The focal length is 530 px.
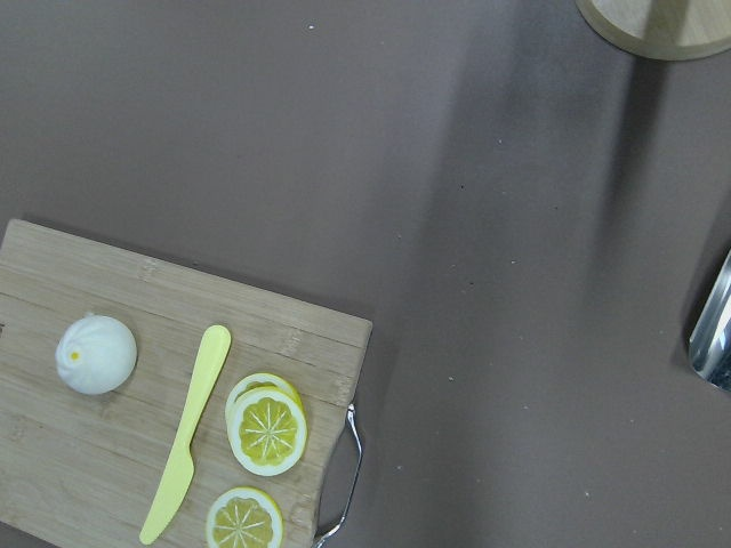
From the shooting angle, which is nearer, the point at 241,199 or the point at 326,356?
the point at 326,356

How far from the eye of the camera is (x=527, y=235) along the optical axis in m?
0.386

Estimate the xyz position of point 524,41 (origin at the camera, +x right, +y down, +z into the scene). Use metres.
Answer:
(0.120, -0.175, 0.400)

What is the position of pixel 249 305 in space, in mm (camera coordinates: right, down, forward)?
(-90, 25, 404)

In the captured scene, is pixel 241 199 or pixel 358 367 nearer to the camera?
pixel 358 367

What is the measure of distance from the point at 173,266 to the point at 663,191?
0.369 meters

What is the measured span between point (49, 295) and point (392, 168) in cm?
30.1

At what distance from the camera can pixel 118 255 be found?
1.409 ft

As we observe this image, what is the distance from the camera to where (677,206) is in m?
0.368

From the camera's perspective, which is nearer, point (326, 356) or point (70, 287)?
point (326, 356)

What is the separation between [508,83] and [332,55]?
0.466 ft

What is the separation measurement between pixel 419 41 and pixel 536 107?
0.106 m

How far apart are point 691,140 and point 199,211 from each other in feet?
1.234

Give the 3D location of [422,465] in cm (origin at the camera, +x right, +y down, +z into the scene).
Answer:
(4.0, 14.1, 38.4)

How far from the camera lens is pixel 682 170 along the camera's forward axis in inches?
14.56

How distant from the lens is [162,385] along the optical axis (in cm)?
40.9

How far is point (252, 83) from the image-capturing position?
440 millimetres

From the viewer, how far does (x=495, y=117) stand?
0.399 m

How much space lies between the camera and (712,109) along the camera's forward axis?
37.0cm

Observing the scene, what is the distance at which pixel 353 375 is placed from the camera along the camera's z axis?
1.260ft

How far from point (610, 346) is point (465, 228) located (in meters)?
0.131
